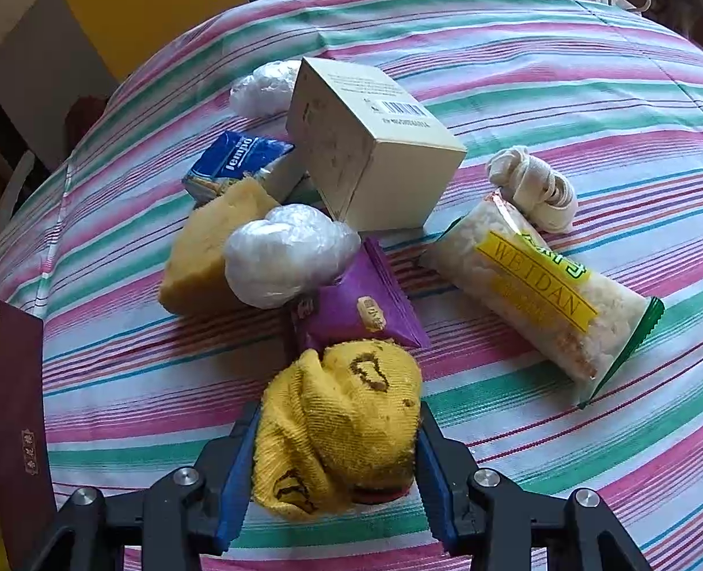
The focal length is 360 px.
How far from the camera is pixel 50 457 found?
0.562 feet

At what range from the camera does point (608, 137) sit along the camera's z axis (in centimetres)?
18.2

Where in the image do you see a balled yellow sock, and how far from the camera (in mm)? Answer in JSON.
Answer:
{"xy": [337, 419], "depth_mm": 95}

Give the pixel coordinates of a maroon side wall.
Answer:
(21,430)

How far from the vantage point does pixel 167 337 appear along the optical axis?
19.3 centimetres

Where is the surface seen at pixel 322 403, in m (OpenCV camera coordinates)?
(-0.008, 0.034, 0.098)

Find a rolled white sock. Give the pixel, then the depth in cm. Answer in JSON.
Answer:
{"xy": [534, 182], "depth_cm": 14.8}

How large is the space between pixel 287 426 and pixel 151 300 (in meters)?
0.16

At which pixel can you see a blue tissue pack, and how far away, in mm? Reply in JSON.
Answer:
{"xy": [234, 159], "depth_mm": 208}

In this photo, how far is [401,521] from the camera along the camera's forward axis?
12.2cm

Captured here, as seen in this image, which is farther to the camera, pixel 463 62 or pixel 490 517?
pixel 463 62

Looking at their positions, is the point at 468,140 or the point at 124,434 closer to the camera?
the point at 124,434

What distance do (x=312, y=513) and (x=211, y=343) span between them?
0.388ft

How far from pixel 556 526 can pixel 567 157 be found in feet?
0.67

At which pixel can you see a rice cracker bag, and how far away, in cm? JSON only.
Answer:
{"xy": [538, 292], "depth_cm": 12.8}

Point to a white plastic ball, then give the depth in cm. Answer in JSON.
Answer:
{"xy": [285, 252], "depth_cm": 12.6}

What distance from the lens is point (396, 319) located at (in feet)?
0.47

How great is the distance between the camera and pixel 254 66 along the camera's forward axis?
28.1 cm

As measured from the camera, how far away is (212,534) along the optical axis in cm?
5.6

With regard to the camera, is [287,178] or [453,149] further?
[287,178]

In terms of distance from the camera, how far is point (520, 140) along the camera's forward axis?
0.642 ft

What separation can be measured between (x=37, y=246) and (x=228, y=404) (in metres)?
0.37

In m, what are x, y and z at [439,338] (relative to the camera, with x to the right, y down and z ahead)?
(0.040, 0.023, 0.156)
